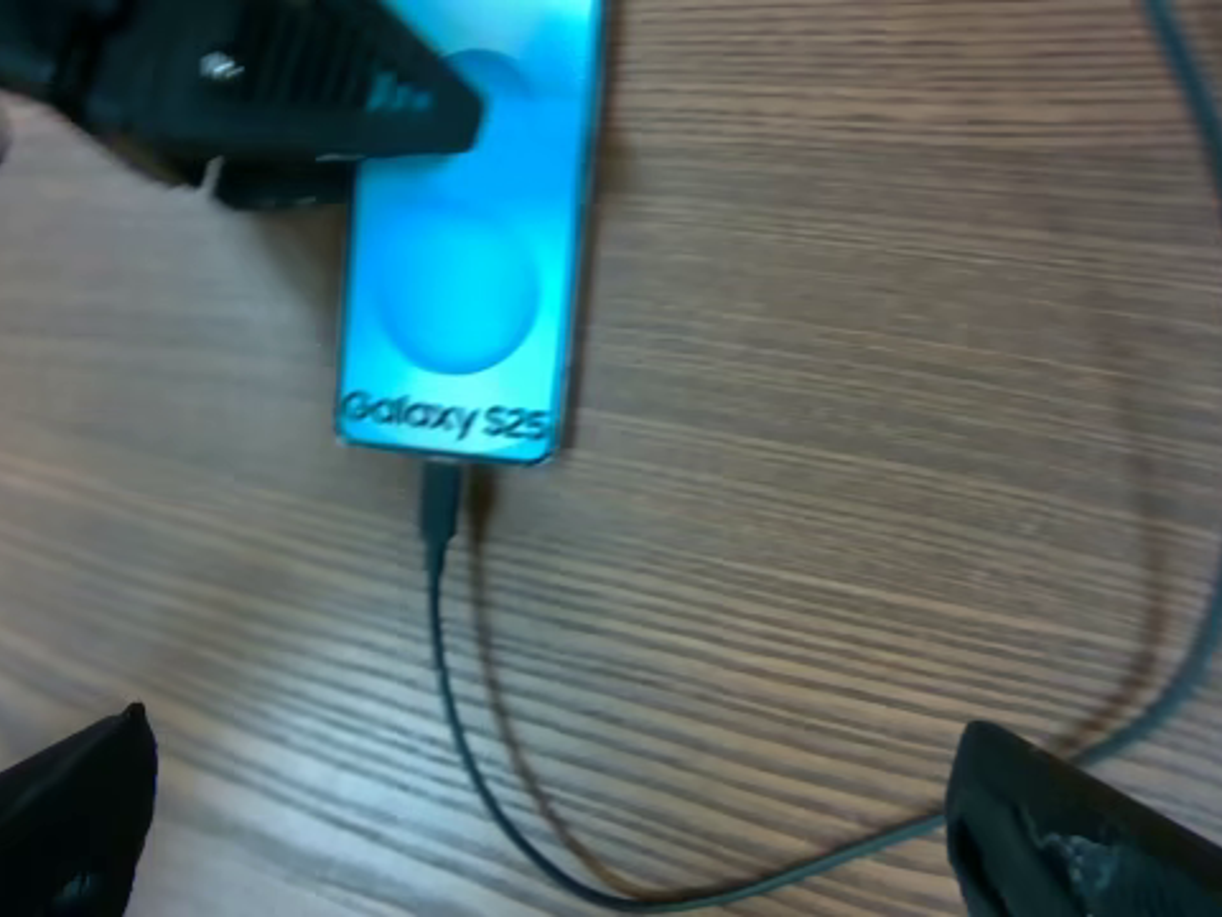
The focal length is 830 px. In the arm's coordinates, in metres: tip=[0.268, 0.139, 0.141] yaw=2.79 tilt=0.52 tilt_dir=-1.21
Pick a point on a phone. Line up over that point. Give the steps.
Phone: pixel (472, 217)
Going straight down, the gripper lands at: (741, 556)
Offset right in the image ~ -0.080 m
Offset up in the image ~ 0.099 m
Image right, in the arm's axes = (cos(yaw), sin(yaw)) = (cos(2.79), sin(2.79)) = (-0.939, 0.344)
Image up, in the arm's axes = (-sin(yaw), cos(yaw)) = (-0.344, -0.939)
Move = offset right * image right + offset up * image up = -0.080 * (-0.939, 0.344) + 0.099 * (-0.344, -0.939) = (0.041, -0.120) m
Goal = tip + move = (0.268, 0.139) + (0.041, -0.120) = (0.309, 0.019) m
Length of the move = sqrt(0.041**2 + (-0.120)**2) = 0.127 m
Lined up already (within 0.02 m)? 0.127 >= 0.02, so no
